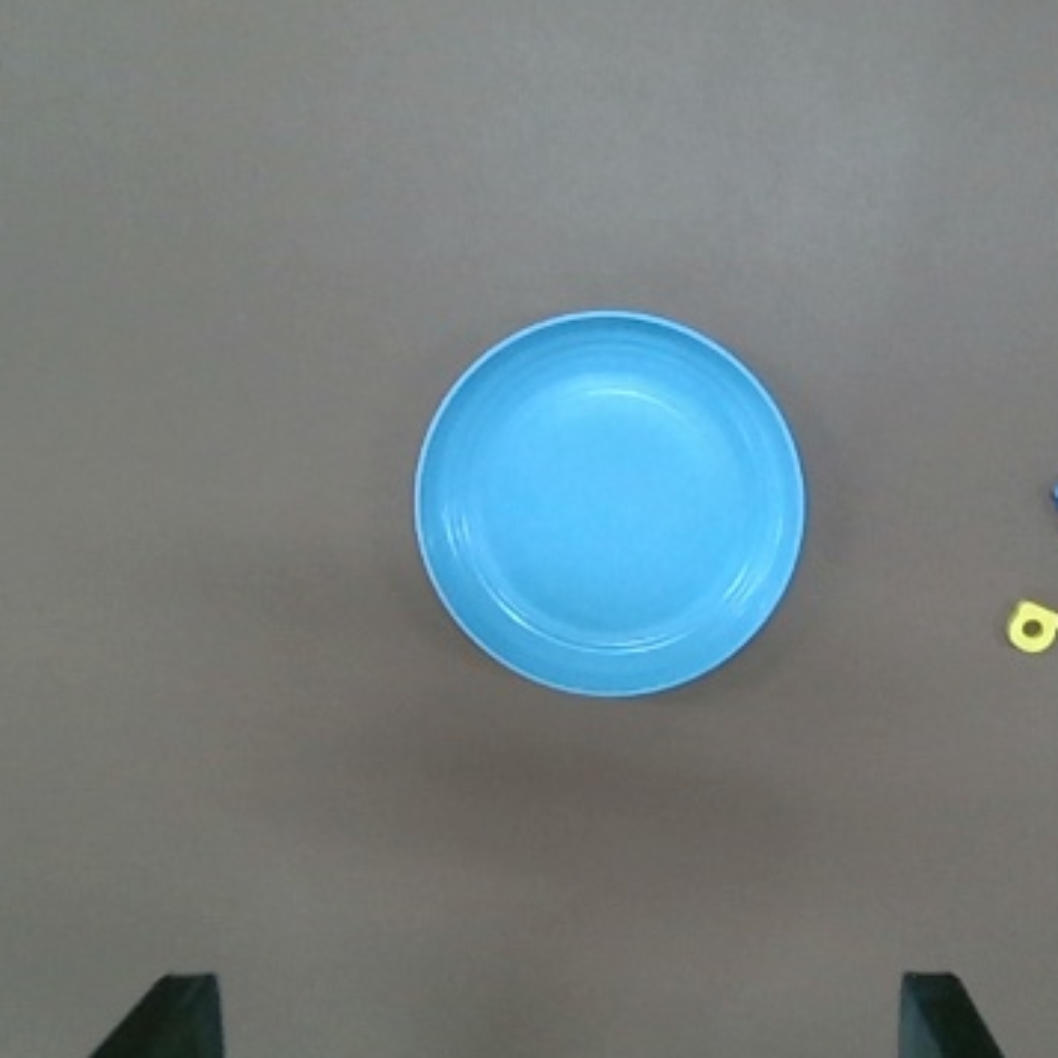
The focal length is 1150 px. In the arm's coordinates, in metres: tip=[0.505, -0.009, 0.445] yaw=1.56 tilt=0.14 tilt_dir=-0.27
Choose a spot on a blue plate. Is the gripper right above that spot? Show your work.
Blue plate: pixel (611, 490)
Going straight down, the gripper lands at: (648, 491)
Offset right in the picture: about -0.019 m
Offset up in the picture: about 0.001 m
Picture right, in the arm's axes = (cos(yaw), sin(yaw)) = (cos(1.56), sin(1.56)) = (0.011, 1.000)
Picture up, in the arm's axes = (-sin(yaw), cos(yaw)) = (-1.000, 0.011)
Move = offset right * picture right + offset up * picture up = -0.019 * (0.011, 1.000) + 0.001 * (-1.000, 0.011) = (-0.001, -0.019) m
New position = tip + move = (0.505, -0.009) + (-0.001, -0.019) = (0.504, -0.028) m
Length of the move = sqrt((-0.001)^2 + (-0.019)^2) = 0.019 m
Lined up (within 0.02 m)? 0.019 < 0.02, so yes
